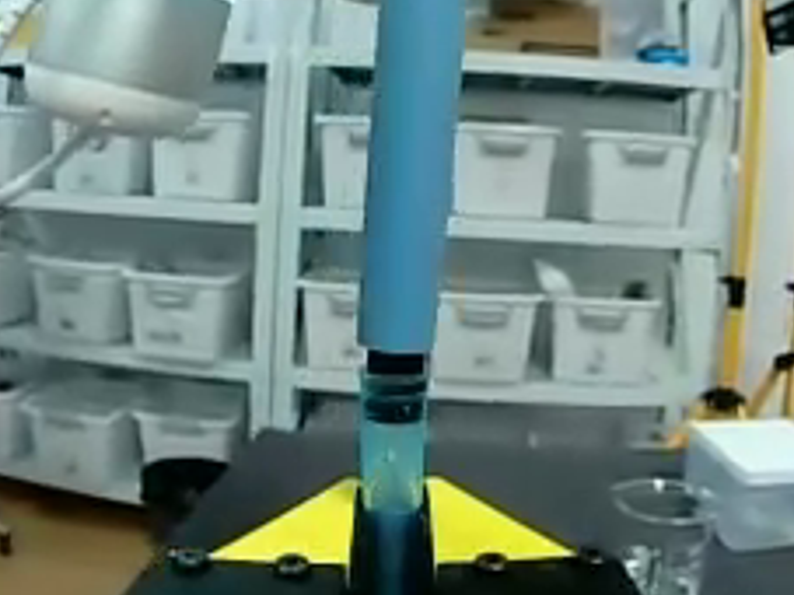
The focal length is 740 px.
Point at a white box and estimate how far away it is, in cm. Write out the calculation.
Pixel: (641, 169)
Endpoints: (638, 134), (638, 222)
Size in the image = 222 - 134 = 88 px
Physical size ≈ 22.4 cm
Depth = focal length × physical size / size in the image = 740 × 22.4 / 88 = 188.4 cm
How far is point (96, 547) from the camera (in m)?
1.773
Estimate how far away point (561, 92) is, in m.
2.235
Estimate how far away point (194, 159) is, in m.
1.903
